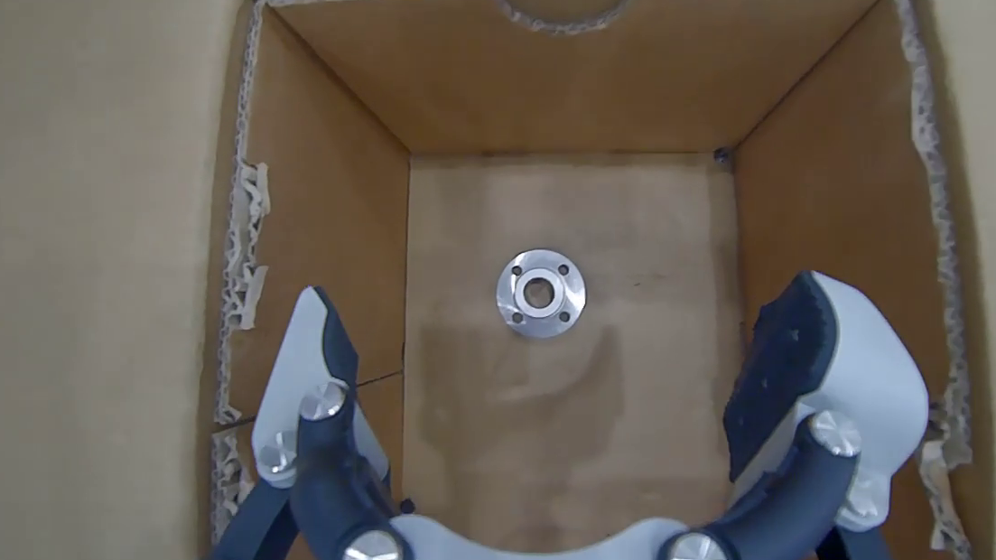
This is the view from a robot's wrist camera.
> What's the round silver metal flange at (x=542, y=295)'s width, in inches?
Maybe 2.2 inches.
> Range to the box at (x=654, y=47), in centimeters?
The camera is 17.6 centimeters from the box at (x=654, y=47).
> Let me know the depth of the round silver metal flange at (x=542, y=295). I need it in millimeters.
Somewhere near 278 millimeters.
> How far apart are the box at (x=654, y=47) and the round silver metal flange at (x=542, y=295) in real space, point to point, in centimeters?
Approximately 15.7 centimeters.
